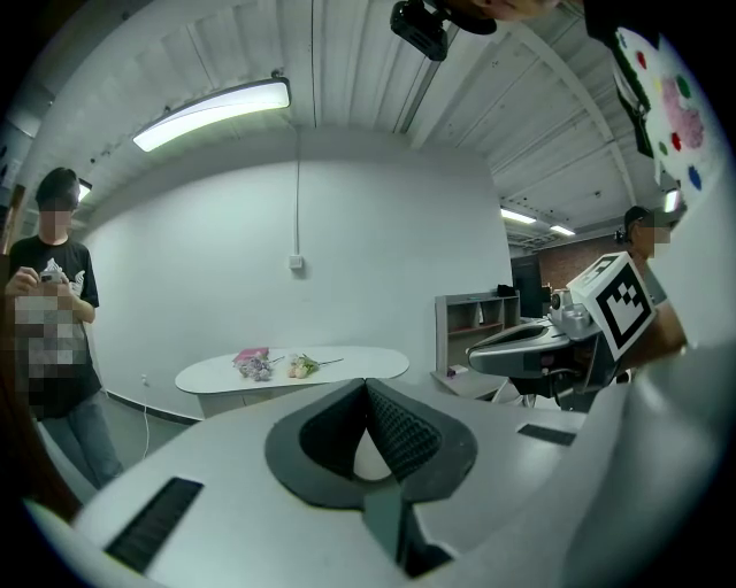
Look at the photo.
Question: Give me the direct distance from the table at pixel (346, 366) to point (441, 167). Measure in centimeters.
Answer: 177.7 cm

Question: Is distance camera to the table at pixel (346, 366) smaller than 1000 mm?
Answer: yes

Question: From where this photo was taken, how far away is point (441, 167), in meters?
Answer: 1.308 m

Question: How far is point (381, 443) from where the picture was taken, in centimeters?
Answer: 8.2 cm

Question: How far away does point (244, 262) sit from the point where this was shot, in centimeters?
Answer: 102.9 cm

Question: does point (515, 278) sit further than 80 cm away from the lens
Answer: yes

